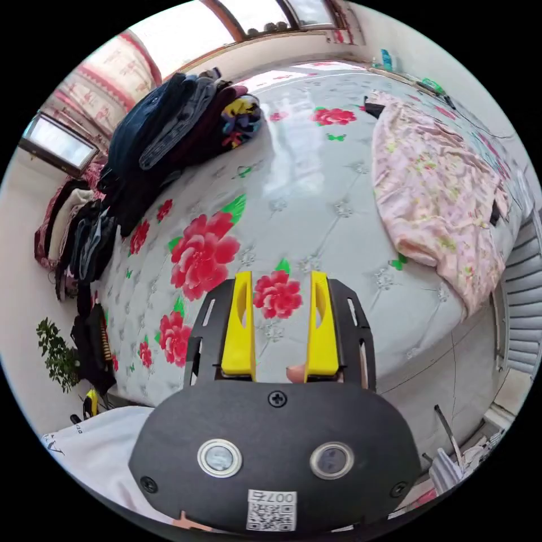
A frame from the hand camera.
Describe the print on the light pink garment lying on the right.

Small floral print

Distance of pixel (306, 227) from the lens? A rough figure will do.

0.30 m

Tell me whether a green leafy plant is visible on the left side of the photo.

Yes, it is

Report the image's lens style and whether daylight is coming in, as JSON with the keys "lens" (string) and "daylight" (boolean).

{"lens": "fisheye", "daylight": true}

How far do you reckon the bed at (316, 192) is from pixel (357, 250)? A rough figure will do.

0.15 m

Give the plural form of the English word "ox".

Oxen

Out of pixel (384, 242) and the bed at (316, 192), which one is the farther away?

the bed at (316, 192)

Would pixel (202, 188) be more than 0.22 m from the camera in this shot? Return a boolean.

true

